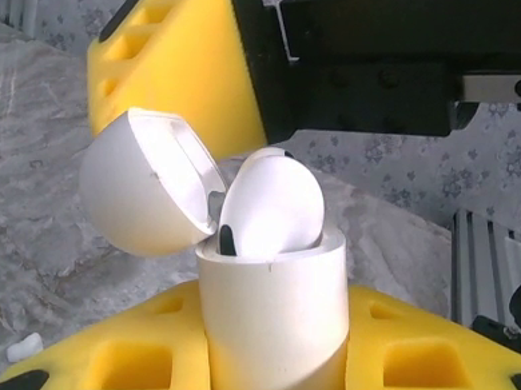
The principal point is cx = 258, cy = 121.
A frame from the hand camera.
- Measured from the camera, what are the coordinates of the lid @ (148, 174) along x right, y up, z backward? Please use inches.
= (-0.7, -0.3, -3.1)
- In inches, what is the displacement from the camera's optical center to the white earbud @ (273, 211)? Use the axes x right, y up, z backward.
= (0.1, -0.5, -2.9)
